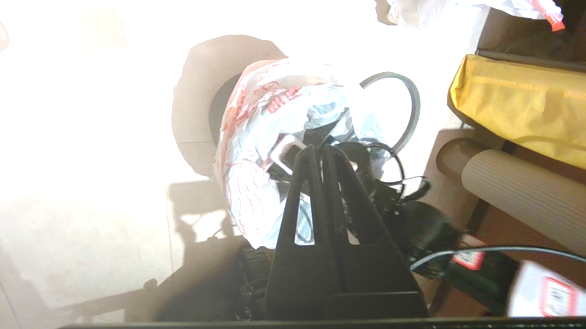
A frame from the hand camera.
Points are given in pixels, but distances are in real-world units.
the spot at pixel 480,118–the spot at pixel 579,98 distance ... 21.3 centimeters
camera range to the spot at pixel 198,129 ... 60.8 centimeters
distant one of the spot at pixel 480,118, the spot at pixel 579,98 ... The spot at pixel 480,118
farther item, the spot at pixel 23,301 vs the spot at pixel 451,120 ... The spot at pixel 451,120
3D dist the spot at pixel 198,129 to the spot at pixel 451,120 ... 74.3 centimeters
